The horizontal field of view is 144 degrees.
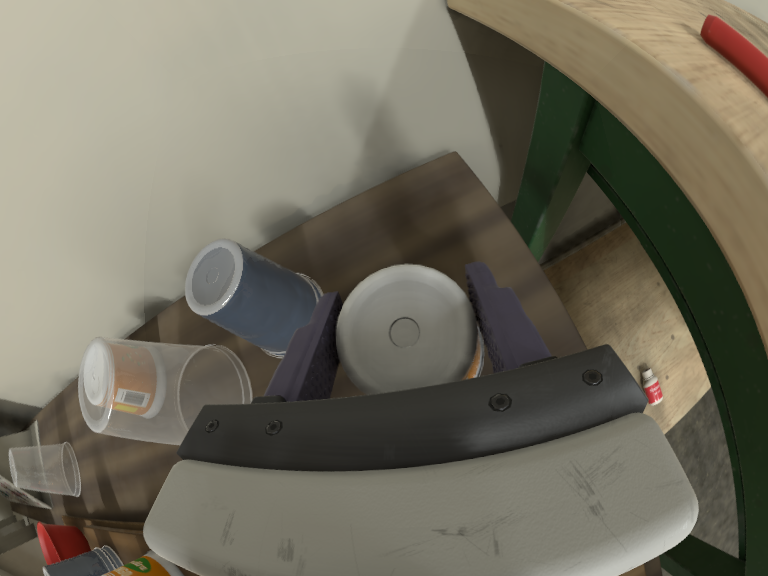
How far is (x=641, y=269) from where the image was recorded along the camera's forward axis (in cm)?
61.0

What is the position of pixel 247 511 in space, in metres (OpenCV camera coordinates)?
(-0.026, 0.042, 0.043)

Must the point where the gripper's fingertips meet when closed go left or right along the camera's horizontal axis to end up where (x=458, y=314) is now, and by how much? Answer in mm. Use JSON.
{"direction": "right", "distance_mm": 19}

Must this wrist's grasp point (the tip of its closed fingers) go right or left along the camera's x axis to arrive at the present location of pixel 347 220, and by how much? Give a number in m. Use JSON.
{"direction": "left", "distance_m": 0.040}

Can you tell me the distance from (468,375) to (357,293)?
0.060 meters

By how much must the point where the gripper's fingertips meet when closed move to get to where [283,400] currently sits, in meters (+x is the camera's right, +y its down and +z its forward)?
(-0.041, 0.031, -0.066)

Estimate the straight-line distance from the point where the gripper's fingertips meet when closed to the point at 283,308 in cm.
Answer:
12.0

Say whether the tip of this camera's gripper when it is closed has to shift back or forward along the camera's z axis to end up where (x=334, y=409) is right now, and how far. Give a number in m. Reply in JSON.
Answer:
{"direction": "back", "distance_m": 0.088}

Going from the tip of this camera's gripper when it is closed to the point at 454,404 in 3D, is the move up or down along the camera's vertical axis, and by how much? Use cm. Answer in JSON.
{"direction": "down", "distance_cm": 2.0}

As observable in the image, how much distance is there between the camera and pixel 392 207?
0.239 metres

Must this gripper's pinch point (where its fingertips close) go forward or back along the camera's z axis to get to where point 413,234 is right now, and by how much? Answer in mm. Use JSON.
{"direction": "forward", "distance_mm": 75}

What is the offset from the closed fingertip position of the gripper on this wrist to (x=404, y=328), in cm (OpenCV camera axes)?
(-0.2, 1.3, -2.9)

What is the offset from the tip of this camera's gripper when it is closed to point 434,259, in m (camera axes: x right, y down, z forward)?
(0.026, -0.024, 0.065)

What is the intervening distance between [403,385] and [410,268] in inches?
1.91

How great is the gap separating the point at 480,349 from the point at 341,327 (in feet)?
0.262

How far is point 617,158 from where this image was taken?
0.490 feet

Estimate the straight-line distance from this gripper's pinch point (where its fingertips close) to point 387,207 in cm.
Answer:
11.2

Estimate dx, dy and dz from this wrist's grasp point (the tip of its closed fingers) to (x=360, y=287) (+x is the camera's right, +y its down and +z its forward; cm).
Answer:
(-2.0, -0.4, -2.1)

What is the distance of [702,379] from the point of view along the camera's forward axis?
0.468 metres

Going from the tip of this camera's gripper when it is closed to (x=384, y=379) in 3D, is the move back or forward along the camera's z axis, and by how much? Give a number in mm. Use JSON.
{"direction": "back", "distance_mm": 35}
